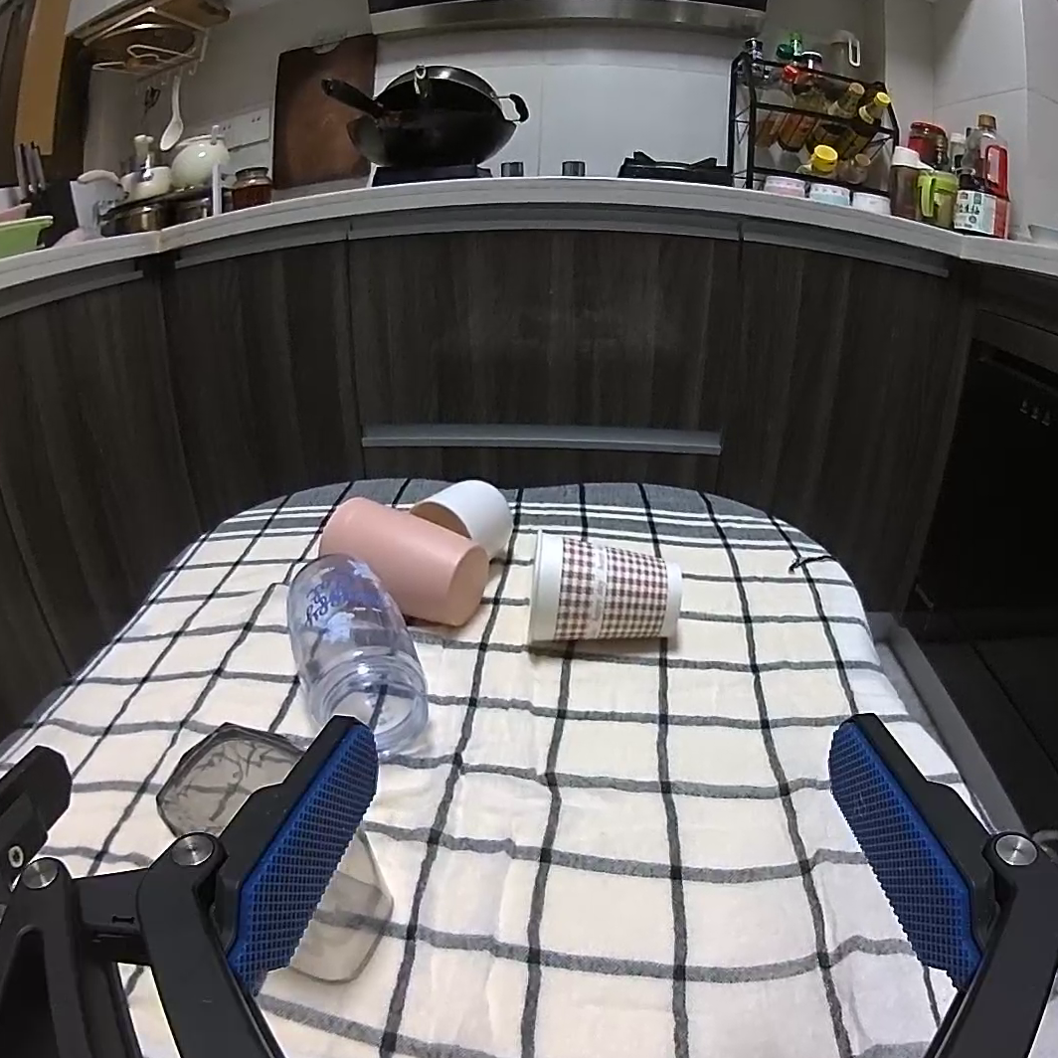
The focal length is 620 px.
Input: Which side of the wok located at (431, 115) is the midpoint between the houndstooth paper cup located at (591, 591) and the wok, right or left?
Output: right
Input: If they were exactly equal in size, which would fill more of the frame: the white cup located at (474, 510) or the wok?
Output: the white cup
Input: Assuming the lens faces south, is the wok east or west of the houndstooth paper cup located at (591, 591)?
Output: east
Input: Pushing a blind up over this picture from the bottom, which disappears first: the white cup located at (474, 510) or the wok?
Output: the white cup
